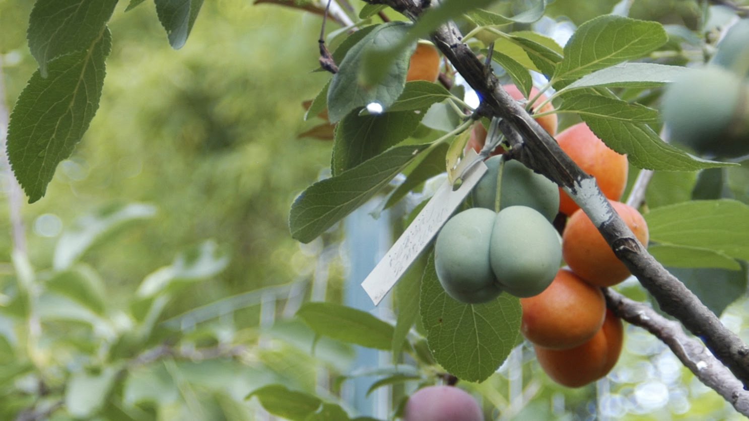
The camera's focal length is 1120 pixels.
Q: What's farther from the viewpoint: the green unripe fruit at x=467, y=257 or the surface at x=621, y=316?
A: surface at x=621, y=316
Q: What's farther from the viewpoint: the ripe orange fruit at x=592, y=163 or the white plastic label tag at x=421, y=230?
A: ripe orange fruit
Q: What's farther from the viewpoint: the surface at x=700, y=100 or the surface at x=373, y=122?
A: surface at x=373, y=122
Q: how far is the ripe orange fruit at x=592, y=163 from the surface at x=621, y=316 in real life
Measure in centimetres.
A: 8.0
